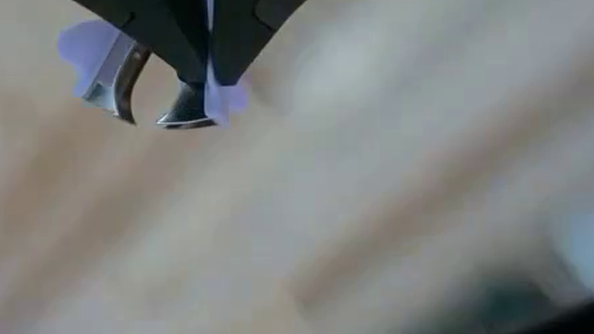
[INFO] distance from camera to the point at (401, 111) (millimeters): 233
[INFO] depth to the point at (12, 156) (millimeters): 226
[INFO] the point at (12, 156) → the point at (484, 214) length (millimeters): 271
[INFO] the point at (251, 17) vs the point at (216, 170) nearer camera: point at (251, 17)
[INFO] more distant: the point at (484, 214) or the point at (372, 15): point at (484, 214)
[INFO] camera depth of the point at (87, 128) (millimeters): 224
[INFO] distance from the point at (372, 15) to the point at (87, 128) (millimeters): 161
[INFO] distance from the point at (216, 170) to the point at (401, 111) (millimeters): 105
